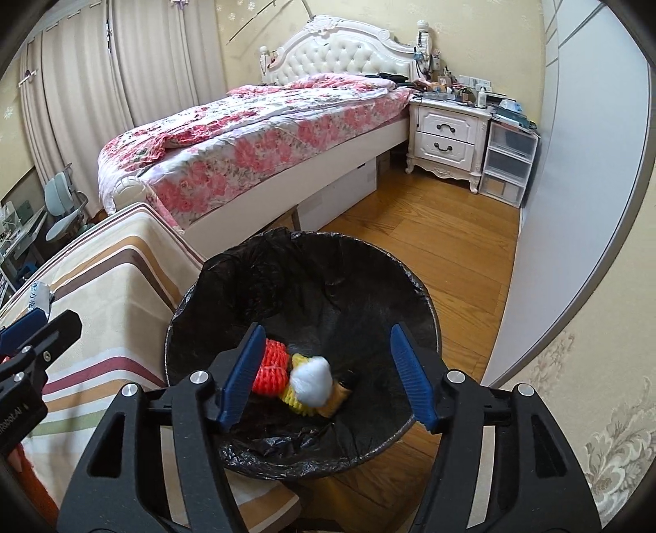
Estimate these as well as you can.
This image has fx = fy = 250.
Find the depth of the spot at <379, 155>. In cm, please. 147.7
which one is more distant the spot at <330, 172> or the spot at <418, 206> spot at <418, 206>
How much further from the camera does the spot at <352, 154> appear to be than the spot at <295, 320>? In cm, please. 79.6
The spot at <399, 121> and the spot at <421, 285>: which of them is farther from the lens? spot at <399, 121>
